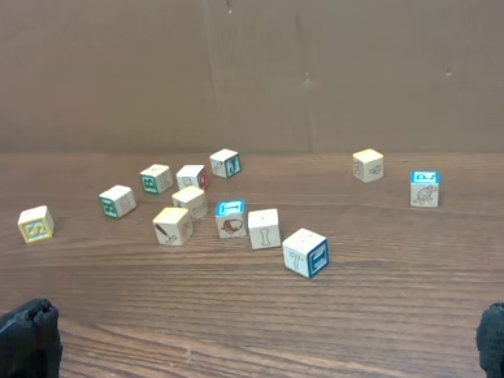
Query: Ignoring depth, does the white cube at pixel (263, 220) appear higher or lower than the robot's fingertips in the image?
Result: higher
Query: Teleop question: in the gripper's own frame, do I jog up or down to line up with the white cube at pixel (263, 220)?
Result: down
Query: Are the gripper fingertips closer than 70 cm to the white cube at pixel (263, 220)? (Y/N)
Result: Y
